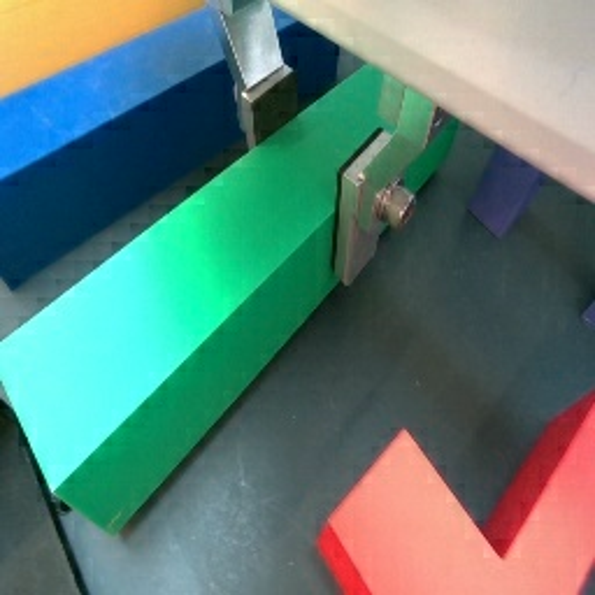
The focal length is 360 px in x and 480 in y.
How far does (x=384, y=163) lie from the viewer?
0.118 meters

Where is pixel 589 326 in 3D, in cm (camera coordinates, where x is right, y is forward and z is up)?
(13.2, 15.9, -1.0)

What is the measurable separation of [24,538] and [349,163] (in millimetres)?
134

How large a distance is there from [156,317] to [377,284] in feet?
0.316

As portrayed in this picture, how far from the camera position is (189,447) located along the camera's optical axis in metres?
0.122

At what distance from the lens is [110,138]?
149 millimetres

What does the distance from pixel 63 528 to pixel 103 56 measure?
14.7cm

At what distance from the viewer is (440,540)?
91 mm

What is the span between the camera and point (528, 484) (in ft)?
0.368

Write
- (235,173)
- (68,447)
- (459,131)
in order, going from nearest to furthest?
(68,447) → (235,173) → (459,131)

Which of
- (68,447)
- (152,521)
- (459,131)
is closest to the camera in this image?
(68,447)

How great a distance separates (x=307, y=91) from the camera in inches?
8.67

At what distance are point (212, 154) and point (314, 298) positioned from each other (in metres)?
0.088

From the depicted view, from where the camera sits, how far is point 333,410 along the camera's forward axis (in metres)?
0.137

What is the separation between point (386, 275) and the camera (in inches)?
6.51

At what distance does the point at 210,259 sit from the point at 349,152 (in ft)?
0.219

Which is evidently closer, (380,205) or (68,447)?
(68,447)

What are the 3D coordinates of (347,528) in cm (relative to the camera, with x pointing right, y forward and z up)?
(1.4, 9.2, -4.4)

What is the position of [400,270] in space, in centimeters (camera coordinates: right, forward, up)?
(5.1, 16.7, 0.9)

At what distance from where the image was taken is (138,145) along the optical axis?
0.159 m

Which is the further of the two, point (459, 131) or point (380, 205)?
point (459, 131)

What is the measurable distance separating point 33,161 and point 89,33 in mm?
91

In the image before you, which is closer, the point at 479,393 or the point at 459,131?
the point at 479,393
